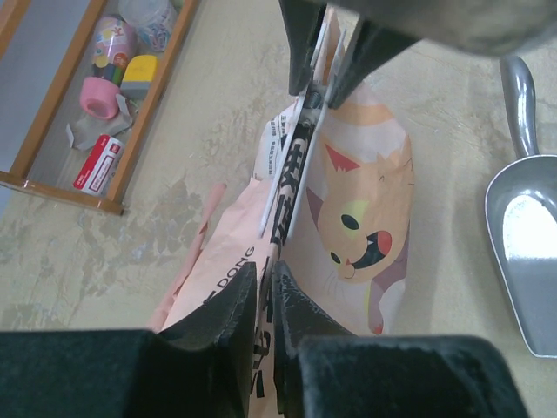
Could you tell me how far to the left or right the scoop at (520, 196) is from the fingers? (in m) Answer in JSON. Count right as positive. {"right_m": 0.203}
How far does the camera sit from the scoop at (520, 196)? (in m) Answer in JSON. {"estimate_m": 0.273}
